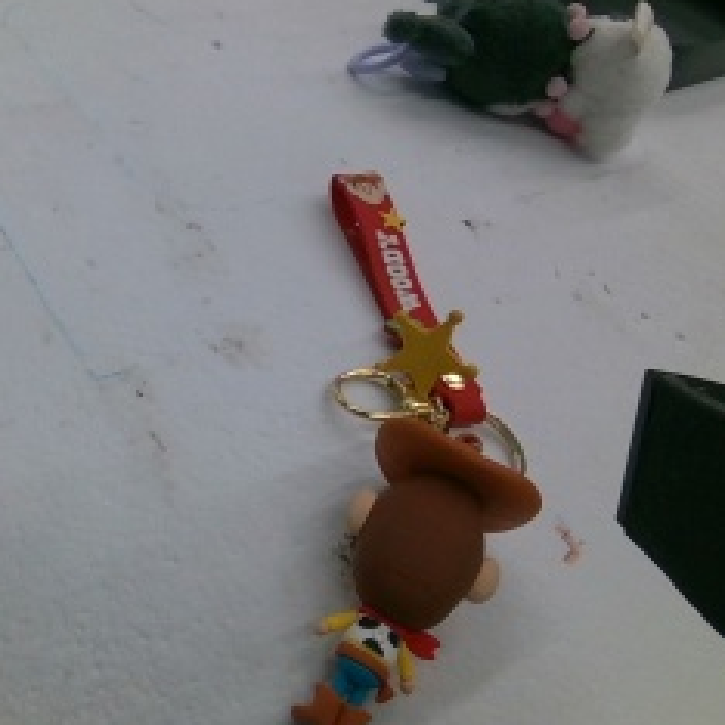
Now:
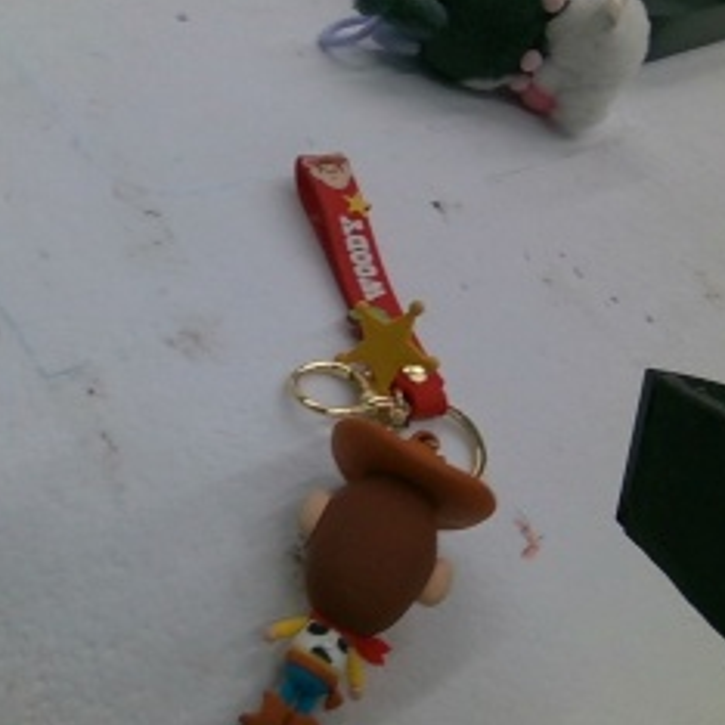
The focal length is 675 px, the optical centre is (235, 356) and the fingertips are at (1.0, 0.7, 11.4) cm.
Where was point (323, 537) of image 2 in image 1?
[372, 532]
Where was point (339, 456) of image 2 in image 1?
[383, 458]
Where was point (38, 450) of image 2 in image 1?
[90, 448]
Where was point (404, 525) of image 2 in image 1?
[453, 521]
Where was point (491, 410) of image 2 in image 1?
[528, 419]
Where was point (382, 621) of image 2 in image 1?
[433, 614]
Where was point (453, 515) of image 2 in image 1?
[500, 514]
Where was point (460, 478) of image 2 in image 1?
[508, 475]
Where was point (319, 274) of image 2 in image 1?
[355, 286]
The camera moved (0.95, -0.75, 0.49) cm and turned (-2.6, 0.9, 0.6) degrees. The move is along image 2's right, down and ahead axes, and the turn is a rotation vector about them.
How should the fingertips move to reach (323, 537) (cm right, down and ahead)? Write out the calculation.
Same point in image 1: (372, 532)
Lens distortion: small
Without the rotation = (372, 532) rotated by (2.6, -0.9, -0.6) degrees = (361, 498)
Shift in y = 498 - 537 = -39 px
Pixels from centre = 498 - 356 = 142 px
Depth = (focal length * move down - pixels from centre * move ahead) / shift = (675 * (-0.75) - 142 * 0.49) / (-39) = (-506.25 - 69.58) / (-39) = -575.83 / (-39) = 14.8 cm
Right of the camera = (x - centre x) * depth / focal length = (323 - 235) * 14.8 / 675 = 1.9 cm
Down from the camera = (y - centre y) * depth / focal length = (537 - 356) * 14.8 / 675 = 4.0 cm
Offset = (right, down, depth) - fingertips = (1.9, 4.0, 14.8) - (1.0, 0.7, 11.4) = (0.9, 3.3, 3.4) cm
Is that point where the fingertips would close? no
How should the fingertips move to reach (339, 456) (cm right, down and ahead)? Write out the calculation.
Same point in image 1: (383, 458)
Lens distortion: small
Without the rotation = (383, 458) rotated by (2.6, -0.9, -0.6) degrees = (372, 425)
Shift in x = 372 - 339 = 33 px
Pixels from centre = 372 - 235 = 137 px
Depth = (focal length * move right - pixels from centre * move ahead) / shift = (675 * 0.95 - 137 * 0.49) / 33 = (641.25 - 67.13) / 33 = 574.12 / 33 = 17.4 cm
Right of the camera = (x - centre x) * depth / focal length = (339 - 235) * 17.4 / 675 = 2.7 cm
Down from the camera = (y - centre y) * depth / focal length = (456 - 356) * 17.4 / 675 = 2.6 cm
Offset = (right, down, depth) - fingertips = (2.7, 2.6, 17.4) - (1.0, 0.7, 11.4) = (1.7, 1.9, 6.0) cm
Is that point where the fingertips would close? no
